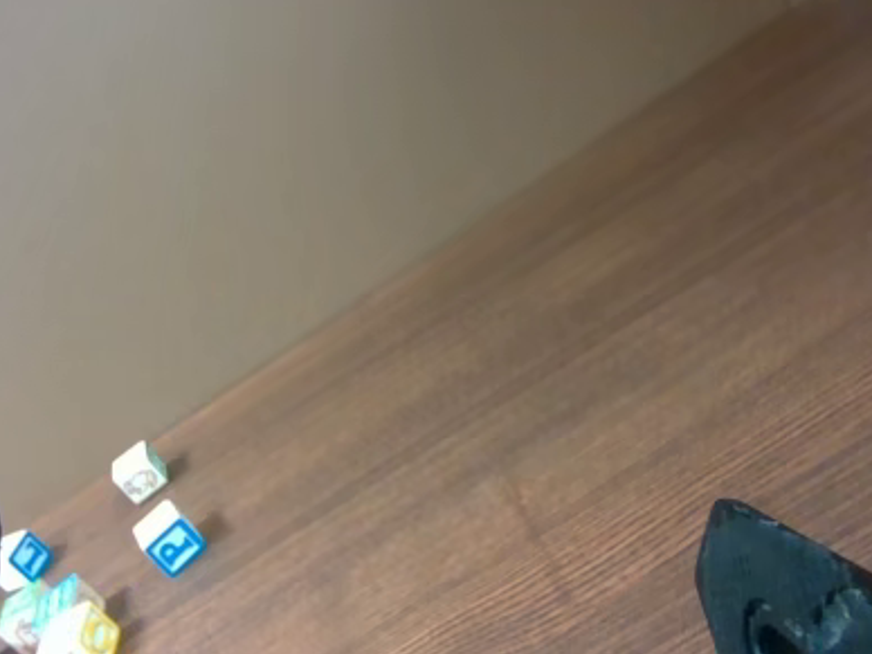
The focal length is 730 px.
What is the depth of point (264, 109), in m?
0.587
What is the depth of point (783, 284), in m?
0.369
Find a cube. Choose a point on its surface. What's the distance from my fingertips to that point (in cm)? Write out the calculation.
Where the fingertips would meet: pixel (346, 533), depth ~ 9.5 cm
Cube: pixel (167, 538), depth ~ 45.1 cm
Ahead = object depth - fingertip depth = 45.1 - 9.5 = 35.6 cm
Right of the fingertips ~ -11.2 cm
Down from the fingertips ~ 13.5 cm
Total distance = sqrt(ahead**2 + right**2 + down**2) = sqrt(35.6**2 + (-11.2)**2 + 13.5**2) = 39.7 cm
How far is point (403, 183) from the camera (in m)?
0.626
